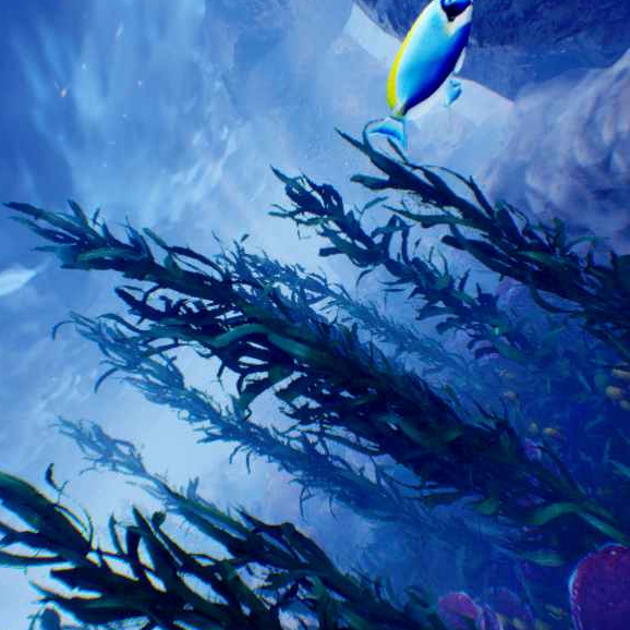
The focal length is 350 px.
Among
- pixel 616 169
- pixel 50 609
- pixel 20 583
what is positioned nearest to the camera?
pixel 50 609

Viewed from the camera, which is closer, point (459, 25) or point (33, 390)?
point (459, 25)

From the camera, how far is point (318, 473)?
18.3 ft

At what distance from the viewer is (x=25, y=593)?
33787 millimetres

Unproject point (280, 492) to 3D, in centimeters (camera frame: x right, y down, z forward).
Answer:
(-149, 770, 1541)

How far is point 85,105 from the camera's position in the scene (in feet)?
30.1

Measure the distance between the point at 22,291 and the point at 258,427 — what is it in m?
9.66

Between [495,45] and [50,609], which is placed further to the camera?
[495,45]

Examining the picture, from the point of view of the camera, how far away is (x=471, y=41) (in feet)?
17.2

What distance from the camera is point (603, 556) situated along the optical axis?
342 centimetres

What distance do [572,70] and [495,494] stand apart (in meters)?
8.14

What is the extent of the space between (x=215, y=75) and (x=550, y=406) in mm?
16269

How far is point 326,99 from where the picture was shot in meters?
19.0

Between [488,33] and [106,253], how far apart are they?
6.00 m

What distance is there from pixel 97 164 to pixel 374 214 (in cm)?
1646

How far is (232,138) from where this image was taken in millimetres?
19420

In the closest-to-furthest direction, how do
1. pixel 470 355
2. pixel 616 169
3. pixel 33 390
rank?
pixel 616 169, pixel 470 355, pixel 33 390

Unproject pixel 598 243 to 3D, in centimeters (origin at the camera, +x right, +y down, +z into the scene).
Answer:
(436, -110, 532)

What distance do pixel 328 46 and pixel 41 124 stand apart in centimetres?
1342

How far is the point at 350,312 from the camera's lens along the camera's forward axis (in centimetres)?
749

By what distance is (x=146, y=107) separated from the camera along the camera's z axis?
11.4m

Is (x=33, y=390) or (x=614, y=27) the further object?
(x=33, y=390)

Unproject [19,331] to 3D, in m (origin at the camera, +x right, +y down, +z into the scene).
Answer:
(-10.01, 0.56, 11.86)
